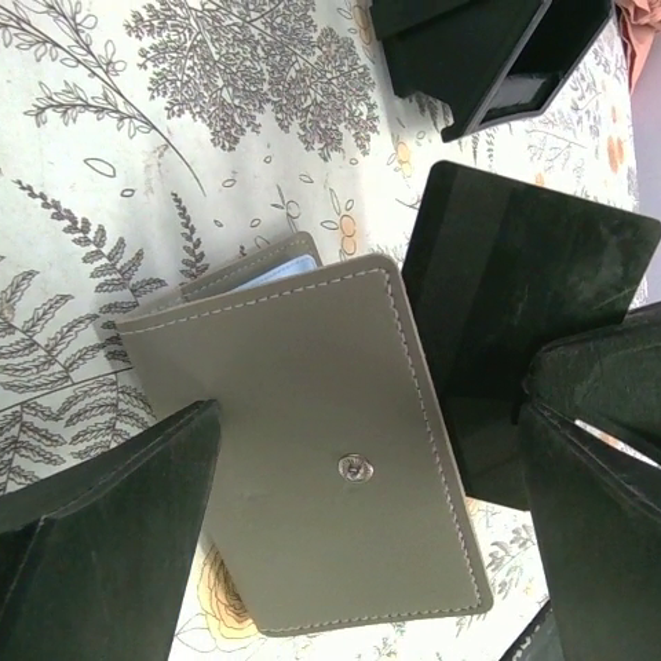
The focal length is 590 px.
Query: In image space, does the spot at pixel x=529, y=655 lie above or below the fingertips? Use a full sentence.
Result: In the 2D image, the spot at pixel x=529, y=655 is below the fingertips.
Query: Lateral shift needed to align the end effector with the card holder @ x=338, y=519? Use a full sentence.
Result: The left-right offset of the card holder @ x=338, y=519 with respect to the end effector is 9 millimetres to the left.
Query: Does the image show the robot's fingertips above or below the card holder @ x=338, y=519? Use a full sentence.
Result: The robot's fingertips appear above the card holder @ x=338, y=519 in the image.
